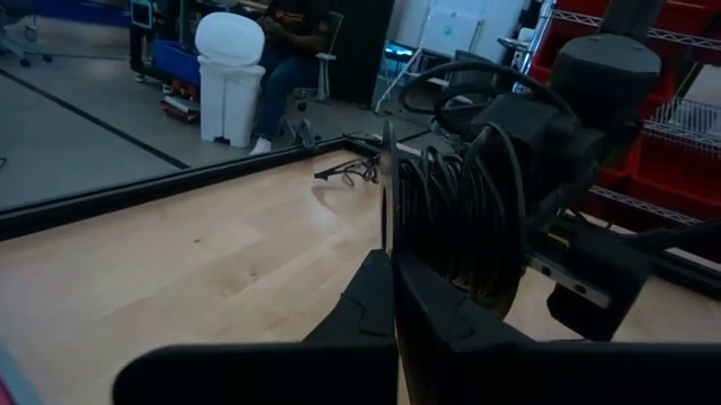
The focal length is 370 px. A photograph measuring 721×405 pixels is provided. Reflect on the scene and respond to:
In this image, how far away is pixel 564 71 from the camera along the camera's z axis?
24.6cm

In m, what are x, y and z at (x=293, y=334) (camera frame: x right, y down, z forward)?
(-0.052, 0.097, 0.274)

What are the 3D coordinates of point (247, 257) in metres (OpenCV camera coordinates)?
(-0.109, 0.049, 0.345)

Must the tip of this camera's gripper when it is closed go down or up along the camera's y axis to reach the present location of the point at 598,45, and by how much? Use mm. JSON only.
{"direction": "up", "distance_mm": 133}

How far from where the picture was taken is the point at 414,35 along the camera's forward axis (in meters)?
4.418

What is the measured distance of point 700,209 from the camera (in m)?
1.413

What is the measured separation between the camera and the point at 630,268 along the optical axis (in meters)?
0.186

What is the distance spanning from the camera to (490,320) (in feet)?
0.215

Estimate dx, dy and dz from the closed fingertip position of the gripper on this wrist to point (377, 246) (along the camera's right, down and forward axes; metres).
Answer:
(0.007, 0.028, 0.309)

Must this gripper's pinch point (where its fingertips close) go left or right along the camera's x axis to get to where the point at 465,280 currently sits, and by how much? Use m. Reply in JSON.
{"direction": "right", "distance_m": 0.026}

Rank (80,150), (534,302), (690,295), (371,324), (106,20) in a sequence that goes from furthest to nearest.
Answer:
1. (106,20)
2. (80,150)
3. (690,295)
4. (534,302)
5. (371,324)

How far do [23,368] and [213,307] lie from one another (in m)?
0.108

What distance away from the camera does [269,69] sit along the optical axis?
2.709 metres

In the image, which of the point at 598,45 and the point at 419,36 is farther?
the point at 419,36

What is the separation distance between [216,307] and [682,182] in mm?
1946

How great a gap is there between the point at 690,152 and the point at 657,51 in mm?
457

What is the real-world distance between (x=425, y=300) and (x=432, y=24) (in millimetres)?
4773

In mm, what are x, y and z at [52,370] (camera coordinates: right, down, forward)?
(-179, 96, 208)

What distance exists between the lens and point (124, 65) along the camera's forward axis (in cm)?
422.2

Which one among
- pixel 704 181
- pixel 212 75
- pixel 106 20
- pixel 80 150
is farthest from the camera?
pixel 106 20

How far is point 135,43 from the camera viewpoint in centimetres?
342.1

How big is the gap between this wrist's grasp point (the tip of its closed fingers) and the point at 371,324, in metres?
0.047

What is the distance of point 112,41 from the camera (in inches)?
173.30

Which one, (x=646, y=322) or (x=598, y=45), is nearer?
(x=598, y=45)

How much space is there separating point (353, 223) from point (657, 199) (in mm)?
1609

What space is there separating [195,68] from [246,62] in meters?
0.648

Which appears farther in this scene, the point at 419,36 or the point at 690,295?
the point at 419,36
